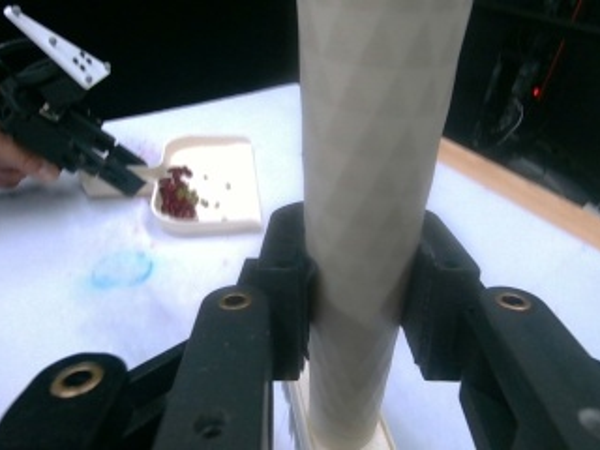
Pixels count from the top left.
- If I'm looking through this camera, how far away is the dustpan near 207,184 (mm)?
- 454mm
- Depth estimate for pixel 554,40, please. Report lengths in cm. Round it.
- 167cm
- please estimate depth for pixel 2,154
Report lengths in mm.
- 362mm
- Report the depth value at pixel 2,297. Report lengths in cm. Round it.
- 32cm
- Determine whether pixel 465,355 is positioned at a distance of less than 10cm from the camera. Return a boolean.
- True
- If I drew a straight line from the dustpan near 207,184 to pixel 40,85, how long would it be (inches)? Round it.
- 7in
